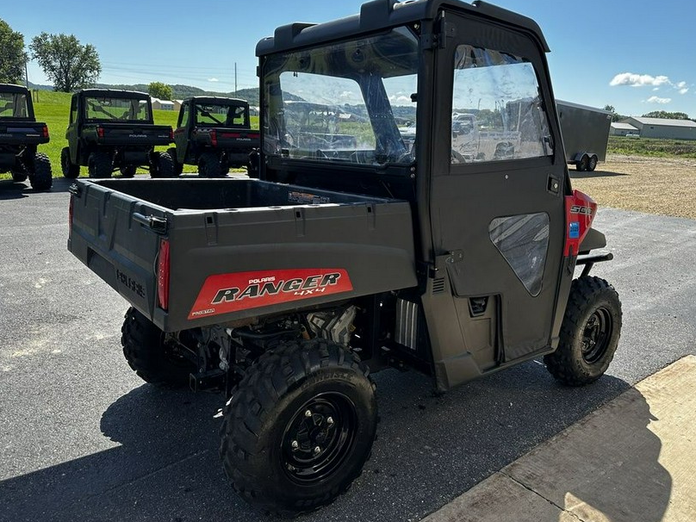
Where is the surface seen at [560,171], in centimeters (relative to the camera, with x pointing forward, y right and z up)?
(339, 124, 52)

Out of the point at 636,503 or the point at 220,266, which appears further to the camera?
the point at 636,503

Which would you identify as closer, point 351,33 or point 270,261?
point 270,261

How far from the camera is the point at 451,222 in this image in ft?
9.46

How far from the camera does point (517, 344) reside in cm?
340

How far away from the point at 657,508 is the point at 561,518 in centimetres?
50

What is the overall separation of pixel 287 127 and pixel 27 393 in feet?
7.67

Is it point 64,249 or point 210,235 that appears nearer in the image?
point 210,235

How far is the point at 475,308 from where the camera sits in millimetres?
3168

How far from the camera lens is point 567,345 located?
3.75 m

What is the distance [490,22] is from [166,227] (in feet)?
6.36

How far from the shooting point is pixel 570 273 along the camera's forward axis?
3.62m

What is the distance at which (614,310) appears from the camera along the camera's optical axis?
3.99m

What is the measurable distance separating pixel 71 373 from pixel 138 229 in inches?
79.7

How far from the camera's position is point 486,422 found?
350cm

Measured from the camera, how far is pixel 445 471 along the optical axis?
2.99 m

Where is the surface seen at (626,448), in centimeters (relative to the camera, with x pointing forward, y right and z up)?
(327, 156, -105)

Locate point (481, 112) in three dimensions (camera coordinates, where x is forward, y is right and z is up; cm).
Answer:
(299, 69, 77)

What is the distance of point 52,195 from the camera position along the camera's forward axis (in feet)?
39.8

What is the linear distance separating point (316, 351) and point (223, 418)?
1.60ft

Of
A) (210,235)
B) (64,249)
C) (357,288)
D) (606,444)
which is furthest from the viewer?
(64,249)

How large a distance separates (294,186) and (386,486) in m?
1.77

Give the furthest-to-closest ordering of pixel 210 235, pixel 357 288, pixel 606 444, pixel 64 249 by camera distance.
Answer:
pixel 64 249 → pixel 606 444 → pixel 357 288 → pixel 210 235
